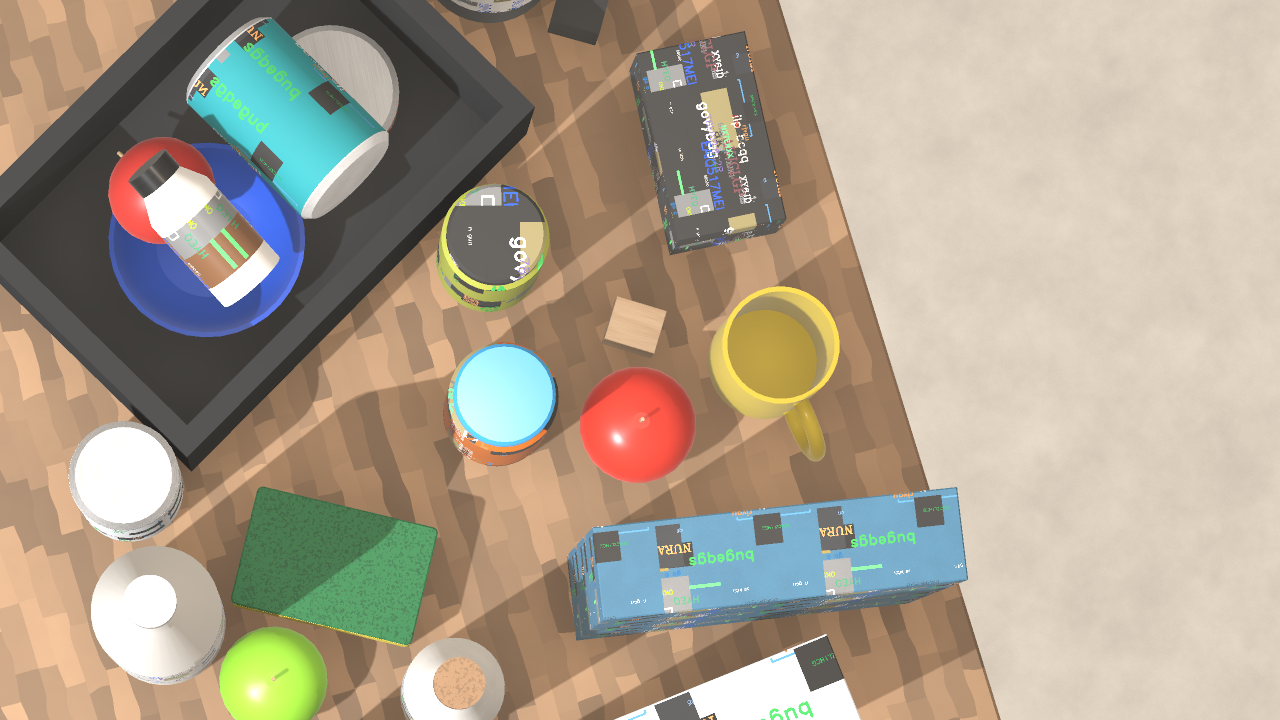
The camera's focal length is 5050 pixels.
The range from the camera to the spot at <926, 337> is 4.13 m.
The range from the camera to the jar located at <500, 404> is 3.04 m.
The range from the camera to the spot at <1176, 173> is 4.15 m.
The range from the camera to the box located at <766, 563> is 2.89 m.
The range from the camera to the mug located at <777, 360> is 3.19 m.
